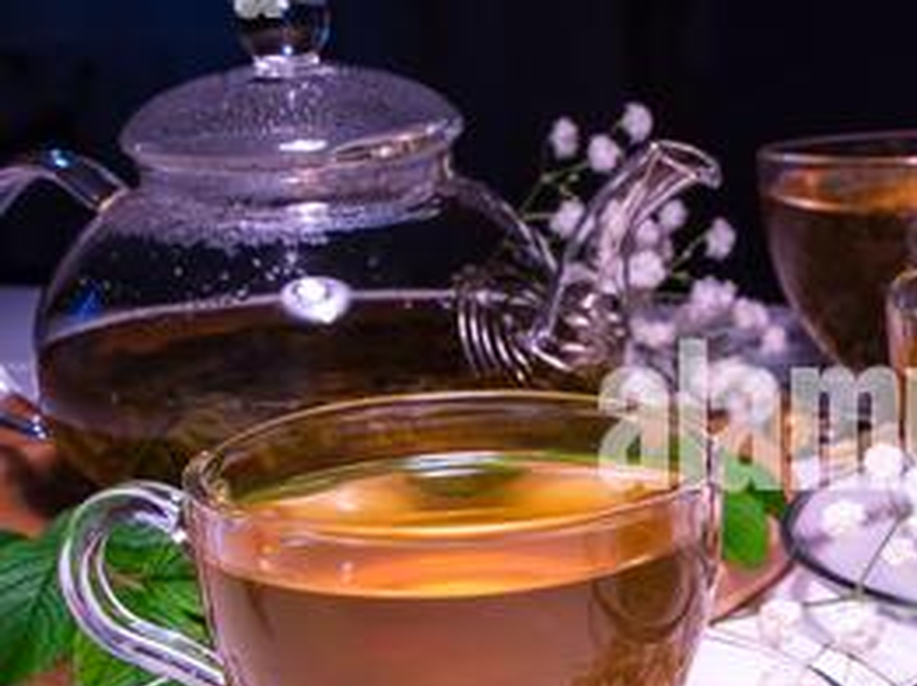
Input: Which is closer: the glass cup handle seen at (x=113, y=610), the white flower cluster seen at (x=670, y=267)?
Output: the glass cup handle
Input: Find the depth of the teapot spout. Roughly is fine.
Output: approx. 859 millimetres
Input: Range to the glass teacup seen at (x=435, y=617)? Roughly is fine.
Output: approx. 635 millimetres
Input: Would the point at (x=659, y=558) be more than 1000 millimetres from the camera in this shot? True or false?
Output: false
Input: how far apart the teapot spout seen at (x=607, y=267) and the glass teacup seen at (x=435, y=617)
Roughly is fine.
Output: approx. 237 millimetres
Input: In this image, which is closer: the point at (x=124, y=19) or the point at (x=29, y=663)?
Output: the point at (x=29, y=663)
Input: Estimate how far from the lens the point at (x=372, y=302) is. Roughly is fine.
Output: approx. 838 millimetres
Input: What's the 3D distance the white flower cluster seen at (x=670, y=267) to the glass cup handle seen at (x=113, y=610)? Roughly is fine.
Output: approx. 398 millimetres
